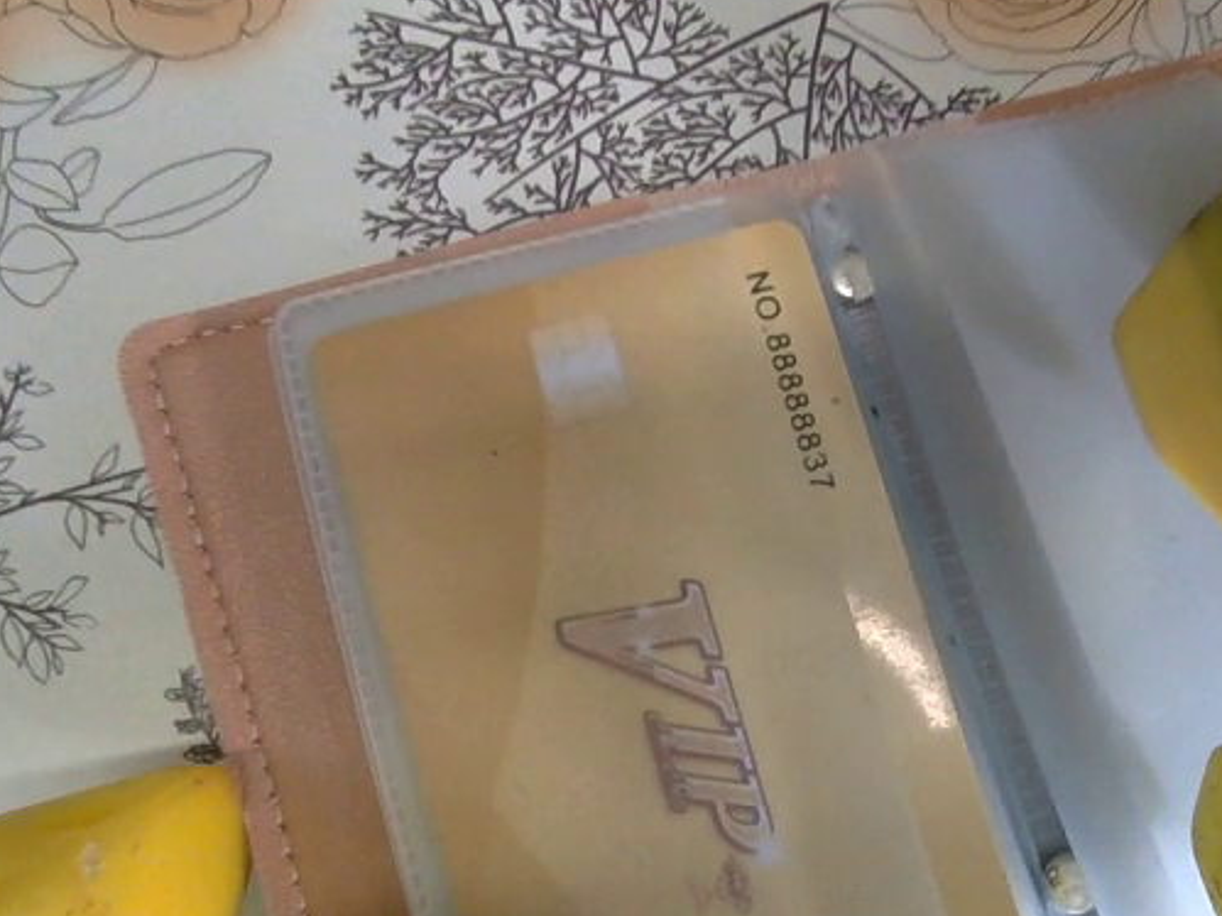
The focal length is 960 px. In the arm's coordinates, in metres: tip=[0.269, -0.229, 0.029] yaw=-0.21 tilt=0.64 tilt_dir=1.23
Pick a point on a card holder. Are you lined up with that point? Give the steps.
Card holder: pixel (277, 601)
Going straight down, the gripper lands at: (717, 800)
Error right in the picture ≈ -0.046 m
Error up in the picture ≈ 0.020 m
Picture right, in the arm's axes = (cos(yaw), sin(yaw)) = (cos(-0.21), sin(-0.21)) = (0.978, -0.208)
Picture up, in the arm's axes = (-sin(yaw), cos(yaw)) = (0.208, 0.978)
Move = error right × picture right + error up × picture up = -0.046 × (0.978, -0.208) + 0.020 × (0.208, 0.978) = (-0.041, 0.029) m
Target = tip + move = (0.269, -0.229) + (-0.041, 0.029) = (0.228, -0.200) m
Length of the move = √((-0.041)² + 0.029²) = 0.050 m
Lined up (within 0.02 m)? 0.050 ≥ 0.02, so no
